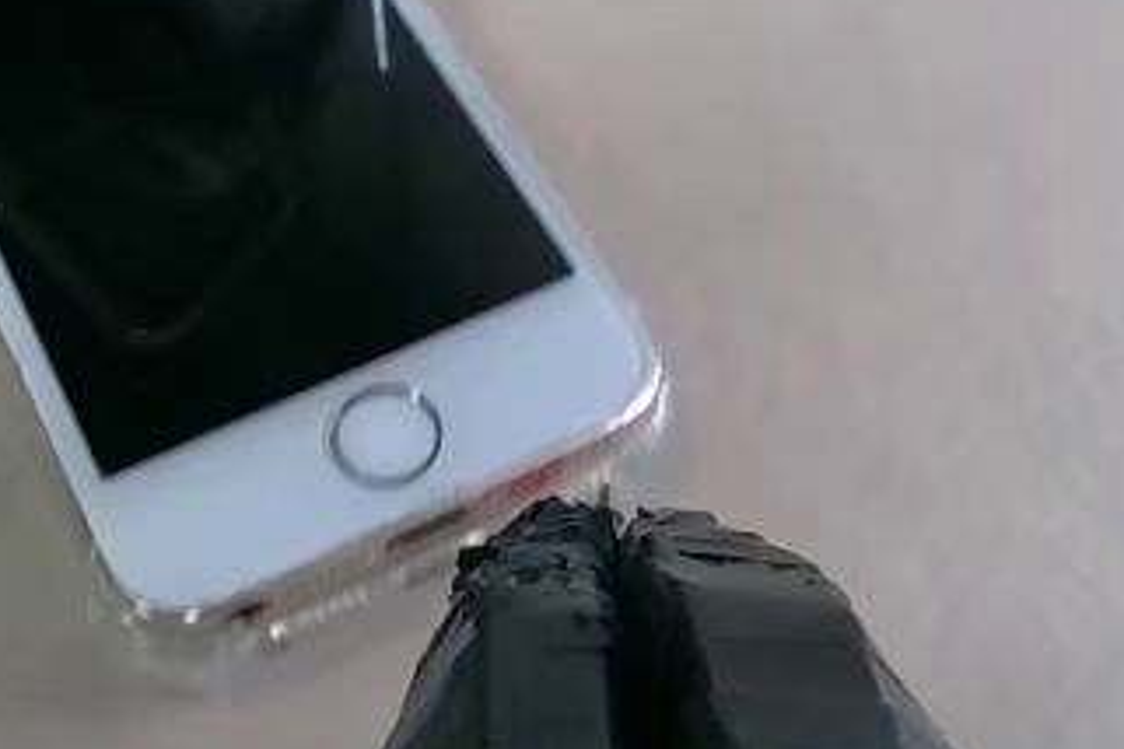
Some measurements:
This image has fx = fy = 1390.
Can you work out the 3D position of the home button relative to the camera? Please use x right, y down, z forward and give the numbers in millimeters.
(-8, -2, 137)
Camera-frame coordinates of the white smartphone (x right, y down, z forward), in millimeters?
(-17, -15, 143)
